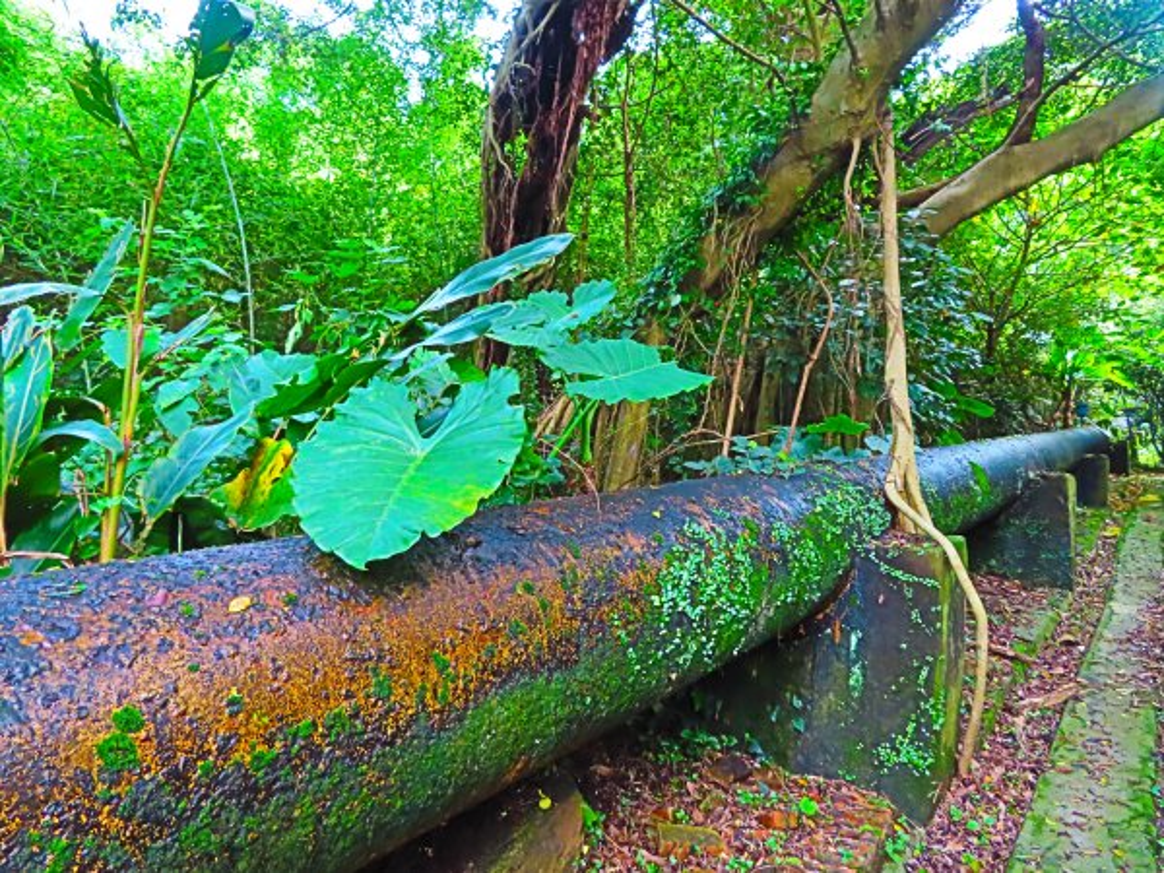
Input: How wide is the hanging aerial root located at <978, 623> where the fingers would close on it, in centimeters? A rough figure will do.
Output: ~4 cm.
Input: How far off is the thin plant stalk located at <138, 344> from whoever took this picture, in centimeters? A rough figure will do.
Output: ~171 cm.
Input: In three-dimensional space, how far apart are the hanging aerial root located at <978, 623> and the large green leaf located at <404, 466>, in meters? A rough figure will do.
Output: ~2.29 m.
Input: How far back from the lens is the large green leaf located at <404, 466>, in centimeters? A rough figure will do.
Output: ~143 cm.
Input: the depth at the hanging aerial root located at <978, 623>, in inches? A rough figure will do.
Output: ~113 in.
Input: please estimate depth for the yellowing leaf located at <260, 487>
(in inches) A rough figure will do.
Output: ~67 in.
